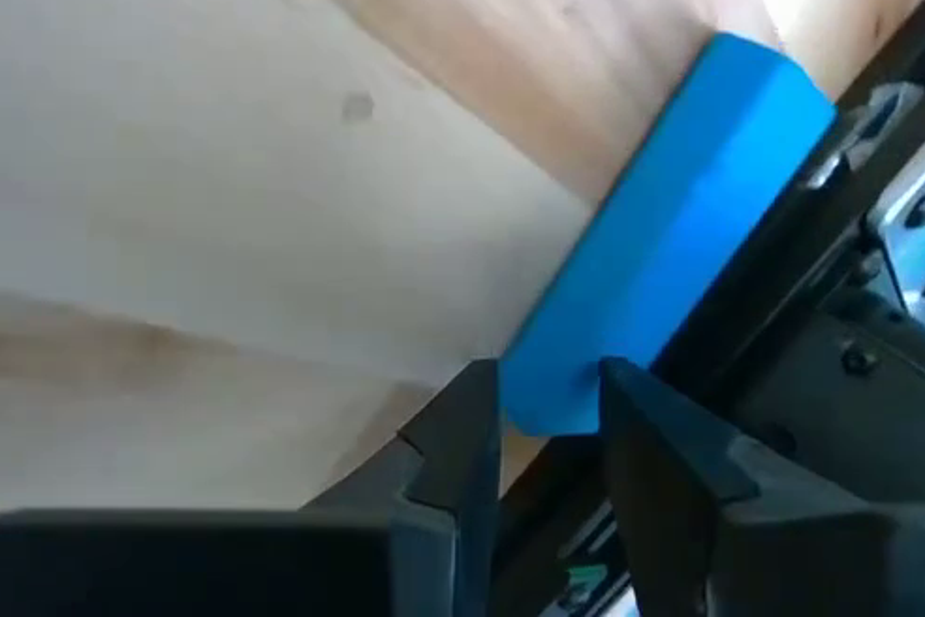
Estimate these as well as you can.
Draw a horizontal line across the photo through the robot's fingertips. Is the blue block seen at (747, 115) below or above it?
above
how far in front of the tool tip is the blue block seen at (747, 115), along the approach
0.6 centimeters
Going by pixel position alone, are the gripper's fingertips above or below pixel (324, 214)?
below
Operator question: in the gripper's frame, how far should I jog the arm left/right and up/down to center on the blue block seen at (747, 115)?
3.2 centimeters right, 4.6 centimeters up
